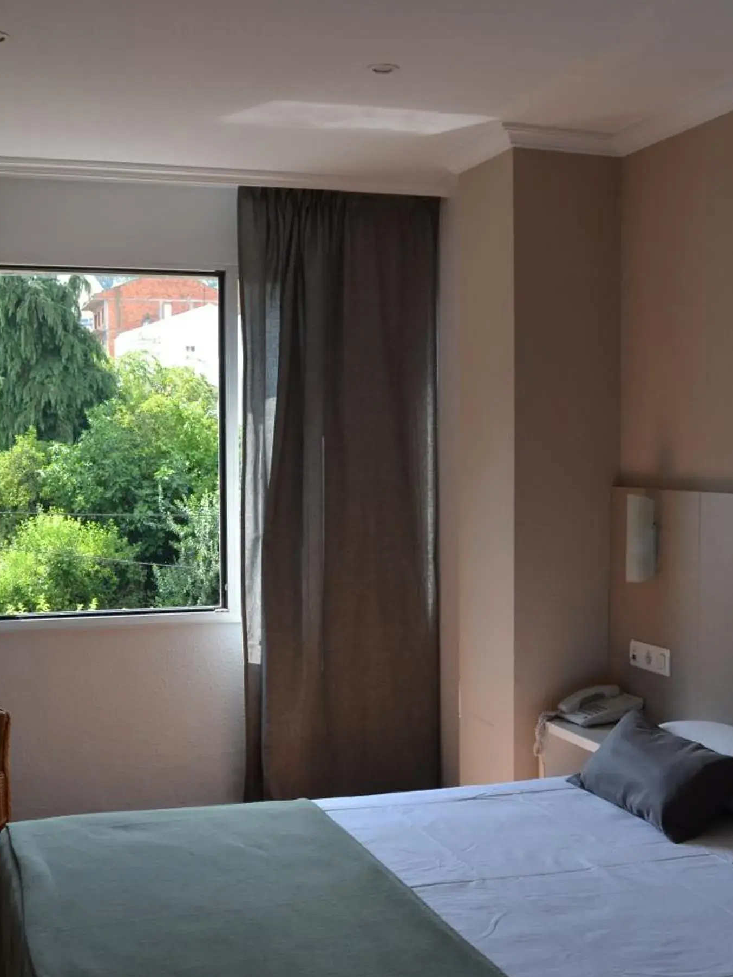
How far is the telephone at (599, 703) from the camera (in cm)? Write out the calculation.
Edge pixels: (555, 711), (642, 701)
Physical size across the view ≈ 28.9 cm
Size in the image = sqrt((642 - 555)^2 + (711 - 701)^2) = 88 px
Focal length ≈ 1260 px
Distance from the camera = focal length * physical size / size in the image = 1260 * 28.9 / 88 = 413.8 cm
